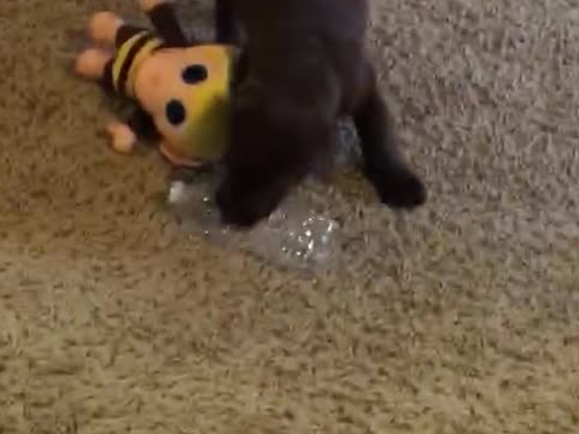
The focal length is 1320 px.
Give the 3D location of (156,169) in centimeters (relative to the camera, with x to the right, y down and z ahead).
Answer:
(-15, -5, 146)

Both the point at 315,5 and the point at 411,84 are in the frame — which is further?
the point at 411,84

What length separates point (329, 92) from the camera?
132 centimetres

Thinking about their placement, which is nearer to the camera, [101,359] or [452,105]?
[101,359]

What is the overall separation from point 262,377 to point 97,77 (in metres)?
0.46

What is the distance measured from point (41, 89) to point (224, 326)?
40 centimetres

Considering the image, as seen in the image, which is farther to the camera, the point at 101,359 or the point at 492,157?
the point at 492,157

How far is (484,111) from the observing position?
1.59 metres

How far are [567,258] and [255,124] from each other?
0.38 meters

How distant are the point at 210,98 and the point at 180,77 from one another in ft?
0.17

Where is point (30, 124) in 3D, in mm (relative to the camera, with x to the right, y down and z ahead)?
(-293, -104, 1495)

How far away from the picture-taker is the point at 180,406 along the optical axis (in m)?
1.24

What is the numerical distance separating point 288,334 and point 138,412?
18 centimetres

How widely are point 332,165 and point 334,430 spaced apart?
0.35m

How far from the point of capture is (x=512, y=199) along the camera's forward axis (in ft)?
4.90

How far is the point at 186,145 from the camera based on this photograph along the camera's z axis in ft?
4.68

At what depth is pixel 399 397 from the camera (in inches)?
50.4

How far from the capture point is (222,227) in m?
1.40

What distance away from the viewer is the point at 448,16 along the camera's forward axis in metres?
1.71

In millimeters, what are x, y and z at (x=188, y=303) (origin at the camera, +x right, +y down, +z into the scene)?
(-102, 87, 1341)

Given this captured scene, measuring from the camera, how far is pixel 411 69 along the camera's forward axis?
1629 mm
